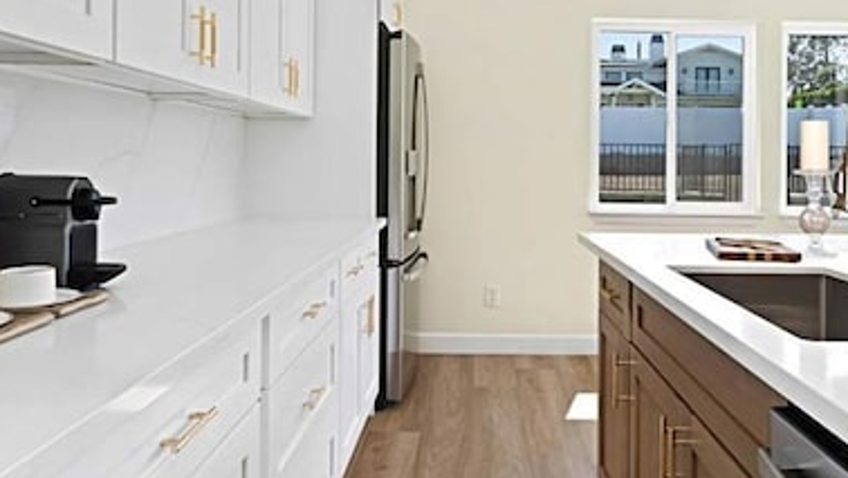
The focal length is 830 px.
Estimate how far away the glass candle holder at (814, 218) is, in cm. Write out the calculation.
Endpoints: (816, 169), (816, 256)
Real span ~ 25.6 cm
Span in pixels = 256 - 169 = 87 px
Depth = focal length * real span / span in pixels = 830 * 25.6 / 87 = 244.2 cm
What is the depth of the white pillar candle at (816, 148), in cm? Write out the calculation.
Endpoints: (814, 118), (814, 171)
Real span ~ 15.7 cm
Span in pixels = 171 - 118 = 53 px
Depth = focal length * real span / span in pixels = 830 * 15.7 / 53 = 245.9 cm
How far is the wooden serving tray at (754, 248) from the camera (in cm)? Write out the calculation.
Endpoints: (707, 248), (800, 251)
Real span ~ 26.5 cm
Span in pixels = sqrt((800 - 707)**2 + (251 - 248)**2) = 93 px
Depth = focal length * real span / span in pixels = 830 * 26.5 / 93 = 236.5 cm
